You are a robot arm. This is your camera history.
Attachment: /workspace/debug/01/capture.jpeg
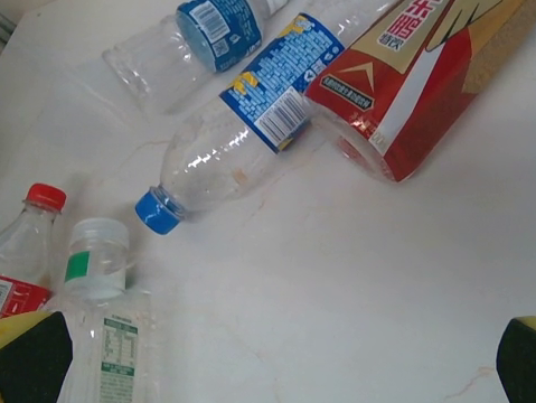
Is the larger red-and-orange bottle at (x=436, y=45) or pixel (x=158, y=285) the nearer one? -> The larger red-and-orange bottle at (x=436, y=45)
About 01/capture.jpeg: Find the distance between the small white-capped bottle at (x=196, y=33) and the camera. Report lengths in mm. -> 336 mm
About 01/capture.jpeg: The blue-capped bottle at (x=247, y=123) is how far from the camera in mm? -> 269 mm
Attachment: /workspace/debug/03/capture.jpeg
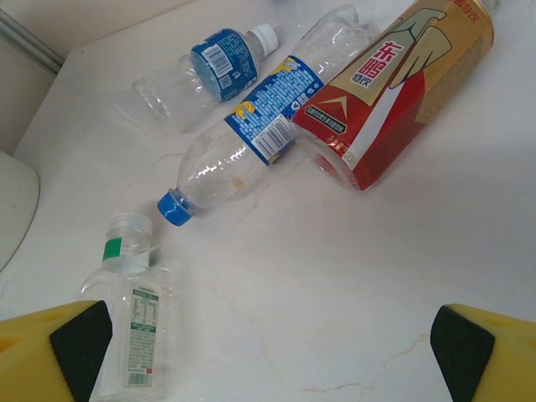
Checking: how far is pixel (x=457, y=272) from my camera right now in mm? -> 201 mm
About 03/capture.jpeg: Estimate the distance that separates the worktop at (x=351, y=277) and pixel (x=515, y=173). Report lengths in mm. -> 125 mm
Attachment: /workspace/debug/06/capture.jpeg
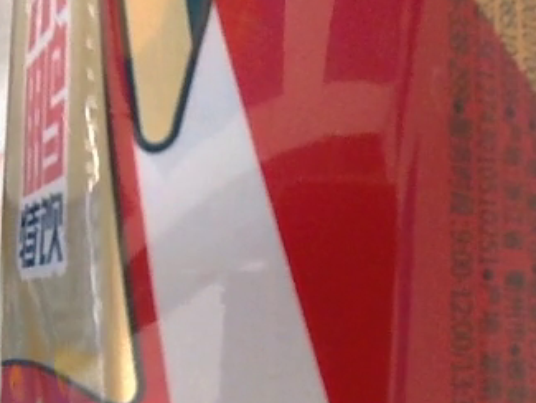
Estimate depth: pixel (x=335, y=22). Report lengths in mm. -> 57 mm
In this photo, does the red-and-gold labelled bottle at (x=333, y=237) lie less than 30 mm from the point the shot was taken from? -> No
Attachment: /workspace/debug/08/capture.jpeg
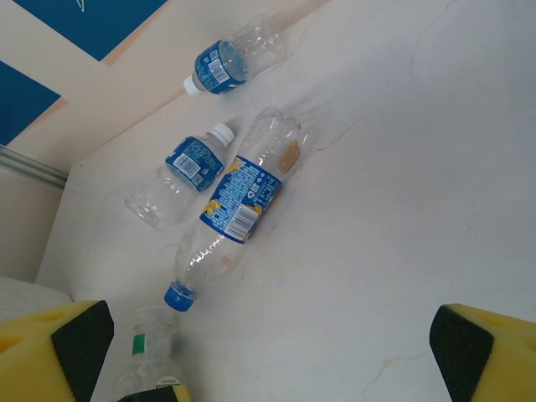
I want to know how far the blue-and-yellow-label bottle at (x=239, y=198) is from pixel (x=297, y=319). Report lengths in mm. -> 125 mm
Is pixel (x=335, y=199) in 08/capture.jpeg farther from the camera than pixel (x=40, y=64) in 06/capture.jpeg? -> Yes
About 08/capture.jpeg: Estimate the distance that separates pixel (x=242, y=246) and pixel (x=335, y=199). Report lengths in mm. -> 108 mm
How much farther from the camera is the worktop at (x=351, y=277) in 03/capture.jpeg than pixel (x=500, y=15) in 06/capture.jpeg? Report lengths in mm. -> 166 mm
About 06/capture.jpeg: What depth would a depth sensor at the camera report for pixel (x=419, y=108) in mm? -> 57 mm
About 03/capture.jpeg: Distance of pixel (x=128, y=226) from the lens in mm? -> 302 mm
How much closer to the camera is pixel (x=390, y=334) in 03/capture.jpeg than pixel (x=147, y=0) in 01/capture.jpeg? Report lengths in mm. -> 314 mm
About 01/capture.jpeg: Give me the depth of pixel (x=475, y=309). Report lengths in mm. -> 212 mm
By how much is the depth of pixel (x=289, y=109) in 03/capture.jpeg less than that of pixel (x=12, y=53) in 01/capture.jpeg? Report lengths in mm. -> 403 mm
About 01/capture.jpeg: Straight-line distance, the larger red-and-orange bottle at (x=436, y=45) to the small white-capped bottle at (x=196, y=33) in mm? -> 195 mm
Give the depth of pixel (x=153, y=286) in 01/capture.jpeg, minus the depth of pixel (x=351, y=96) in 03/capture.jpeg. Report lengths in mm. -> 109 mm
